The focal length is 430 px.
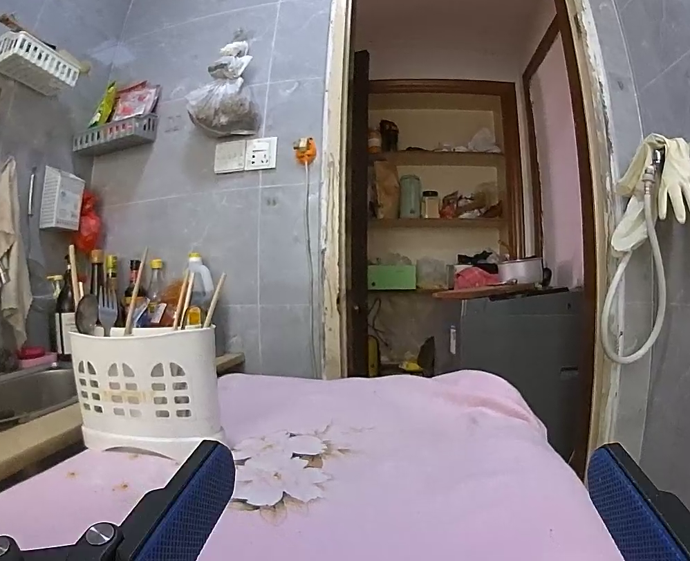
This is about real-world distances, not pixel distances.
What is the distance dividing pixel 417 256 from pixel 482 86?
1040 mm

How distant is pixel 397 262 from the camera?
7.416ft

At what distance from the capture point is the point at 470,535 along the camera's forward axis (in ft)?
0.732

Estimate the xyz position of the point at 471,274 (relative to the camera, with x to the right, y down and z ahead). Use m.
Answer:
(0.607, -0.035, 1.983)

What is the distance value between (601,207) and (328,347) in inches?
30.84

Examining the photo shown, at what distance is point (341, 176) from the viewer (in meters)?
1.038

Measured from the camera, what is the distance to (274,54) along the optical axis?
1042 mm

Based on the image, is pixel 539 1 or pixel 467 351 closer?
pixel 467 351

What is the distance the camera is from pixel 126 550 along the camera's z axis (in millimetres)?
63

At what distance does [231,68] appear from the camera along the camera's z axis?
3.178ft

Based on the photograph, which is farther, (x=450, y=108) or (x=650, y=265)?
(x=450, y=108)

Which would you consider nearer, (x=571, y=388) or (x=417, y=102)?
(x=571, y=388)

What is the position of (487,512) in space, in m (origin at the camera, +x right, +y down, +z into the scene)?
(0.093, 0.157, 0.246)

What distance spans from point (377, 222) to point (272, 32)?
1346 mm

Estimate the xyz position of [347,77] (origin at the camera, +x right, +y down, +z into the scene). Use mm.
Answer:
(-9, -545, 1055)

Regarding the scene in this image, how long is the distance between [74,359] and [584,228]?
1173 millimetres

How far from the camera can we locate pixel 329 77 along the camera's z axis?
3.361 ft

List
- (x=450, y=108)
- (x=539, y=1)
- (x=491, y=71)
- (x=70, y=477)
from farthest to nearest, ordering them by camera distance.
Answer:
(x=450, y=108)
(x=491, y=71)
(x=539, y=1)
(x=70, y=477)

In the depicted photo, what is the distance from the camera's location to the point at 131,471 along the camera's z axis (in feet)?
1.080

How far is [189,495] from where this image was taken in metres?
0.085

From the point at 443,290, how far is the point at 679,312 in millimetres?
1435

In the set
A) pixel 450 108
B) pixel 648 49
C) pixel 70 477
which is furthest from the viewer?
pixel 450 108

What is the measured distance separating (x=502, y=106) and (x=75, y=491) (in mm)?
2423
